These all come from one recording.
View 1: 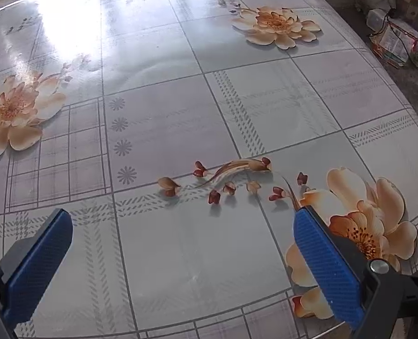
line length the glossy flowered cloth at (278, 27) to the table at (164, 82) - 6.7 in
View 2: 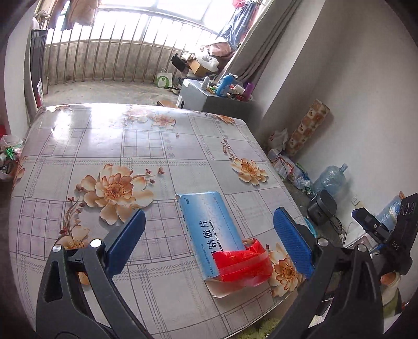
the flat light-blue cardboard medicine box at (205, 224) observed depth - 8.7 in
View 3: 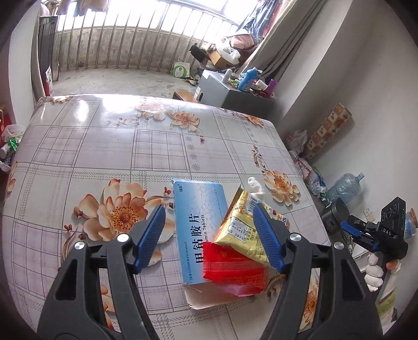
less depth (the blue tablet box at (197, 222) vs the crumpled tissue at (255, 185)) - the blue tablet box
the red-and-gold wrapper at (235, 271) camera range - 5.6 in
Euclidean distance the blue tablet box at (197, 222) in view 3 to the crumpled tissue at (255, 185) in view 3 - 5.5 in
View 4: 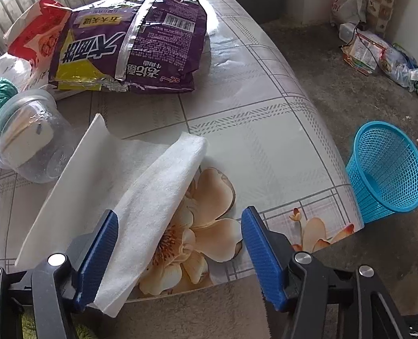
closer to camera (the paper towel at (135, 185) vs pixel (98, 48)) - the paper towel at (135, 185)
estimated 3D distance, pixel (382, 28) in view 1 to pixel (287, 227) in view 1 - 54.5 in
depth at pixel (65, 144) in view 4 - 6.6 in
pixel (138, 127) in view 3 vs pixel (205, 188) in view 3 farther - pixel (138, 127) in view 3
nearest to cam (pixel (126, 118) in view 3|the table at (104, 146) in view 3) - the table at (104, 146) in view 3
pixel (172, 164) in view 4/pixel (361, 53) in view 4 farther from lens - pixel (361, 53) in view 4
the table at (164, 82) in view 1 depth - 10.3 in
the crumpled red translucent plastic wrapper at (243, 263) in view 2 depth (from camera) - 7.1 in
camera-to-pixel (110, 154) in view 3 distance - 9.0 in
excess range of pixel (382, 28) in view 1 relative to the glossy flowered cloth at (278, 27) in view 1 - 29.3 in
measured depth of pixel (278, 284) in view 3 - 7.2 in
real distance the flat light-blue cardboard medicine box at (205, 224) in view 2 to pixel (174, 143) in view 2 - 9.0 in
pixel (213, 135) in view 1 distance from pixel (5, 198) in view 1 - 7.6 in
